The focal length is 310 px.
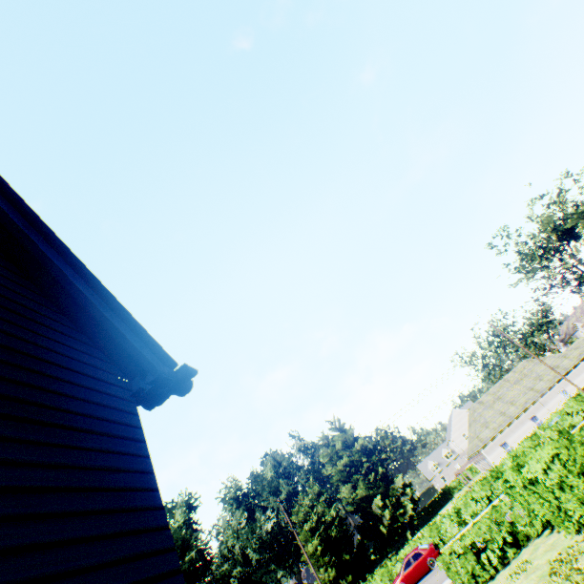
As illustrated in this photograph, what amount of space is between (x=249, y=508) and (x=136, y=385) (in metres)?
72.7

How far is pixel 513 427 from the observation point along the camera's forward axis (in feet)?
123

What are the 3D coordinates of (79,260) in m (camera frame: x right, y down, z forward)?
(-2.39, -0.34, 3.46)

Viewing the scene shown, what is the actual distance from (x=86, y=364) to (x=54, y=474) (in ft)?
4.23

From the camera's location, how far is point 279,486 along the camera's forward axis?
61.6 m

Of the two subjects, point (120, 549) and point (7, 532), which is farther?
point (120, 549)

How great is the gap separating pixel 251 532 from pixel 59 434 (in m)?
65.9

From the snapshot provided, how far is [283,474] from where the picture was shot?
63289 millimetres

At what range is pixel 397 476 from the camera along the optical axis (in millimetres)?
60576

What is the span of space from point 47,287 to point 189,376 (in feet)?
5.99

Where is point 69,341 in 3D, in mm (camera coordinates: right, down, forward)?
(-2321, 518, 3201)

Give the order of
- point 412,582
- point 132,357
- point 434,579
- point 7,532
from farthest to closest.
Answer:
point 412,582, point 434,579, point 132,357, point 7,532

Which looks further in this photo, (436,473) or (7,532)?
(436,473)

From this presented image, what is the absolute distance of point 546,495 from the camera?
478 inches

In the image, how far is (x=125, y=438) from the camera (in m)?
2.93

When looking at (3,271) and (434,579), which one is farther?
(434,579)

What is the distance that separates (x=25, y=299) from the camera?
3069 millimetres

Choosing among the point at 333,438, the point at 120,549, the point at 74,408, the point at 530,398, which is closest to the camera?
the point at 120,549

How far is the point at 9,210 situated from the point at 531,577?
19.2m

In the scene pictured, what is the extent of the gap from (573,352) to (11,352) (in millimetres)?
55590

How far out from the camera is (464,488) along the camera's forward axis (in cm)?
5807

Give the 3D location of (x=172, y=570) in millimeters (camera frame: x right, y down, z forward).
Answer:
(-939, 2187, 2382)

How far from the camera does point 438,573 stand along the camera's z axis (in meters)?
21.7
